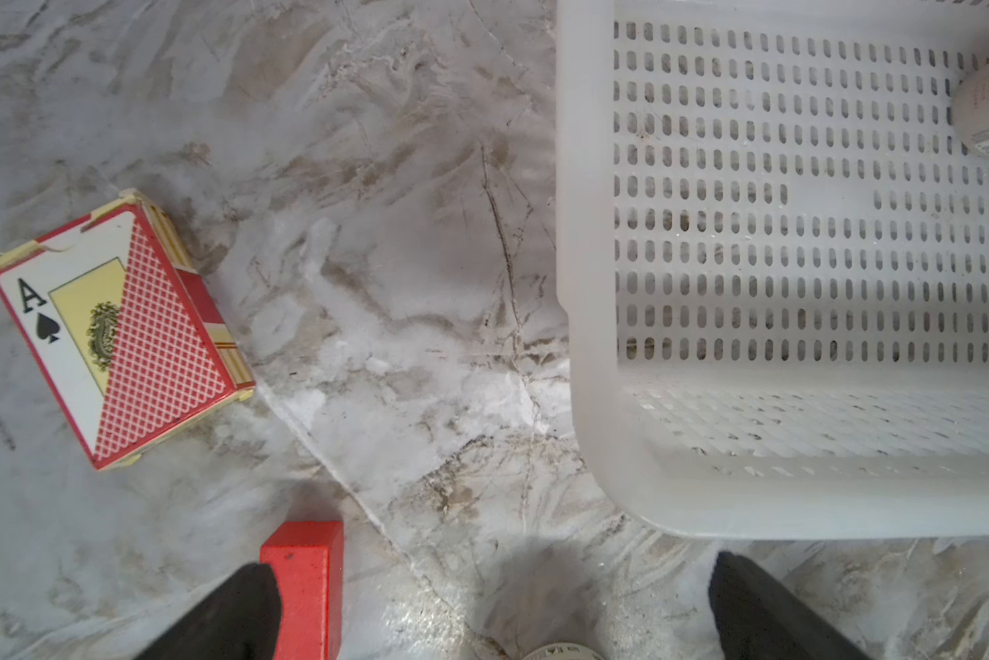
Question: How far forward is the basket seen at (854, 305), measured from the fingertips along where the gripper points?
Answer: 15.8 centimeters

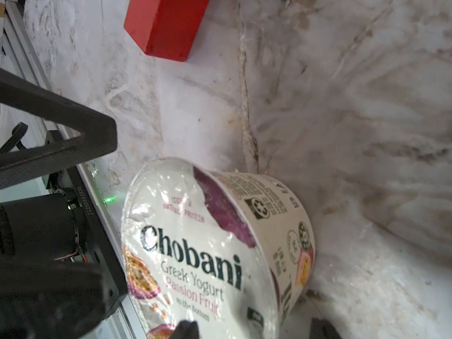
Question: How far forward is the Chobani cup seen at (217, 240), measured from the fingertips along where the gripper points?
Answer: 1.9 centimeters

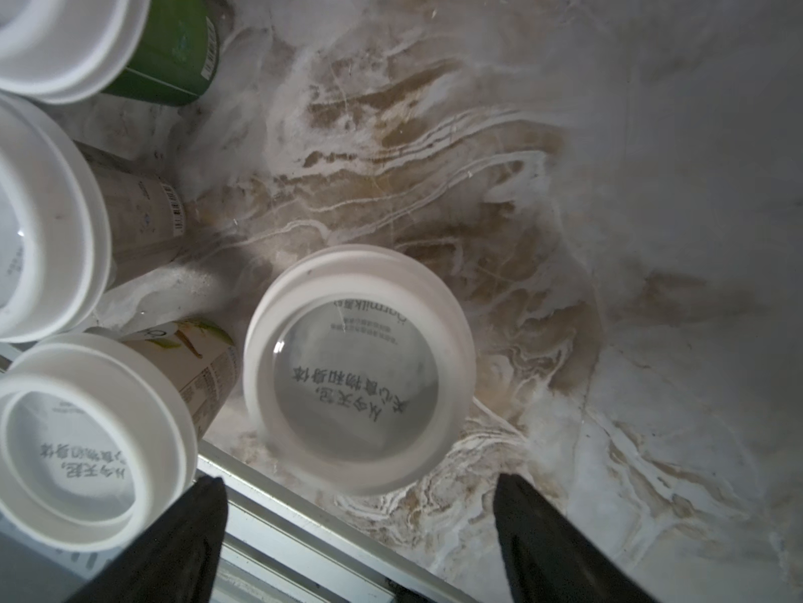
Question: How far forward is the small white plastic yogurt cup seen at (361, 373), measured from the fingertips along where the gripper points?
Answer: 2.1 centimeters

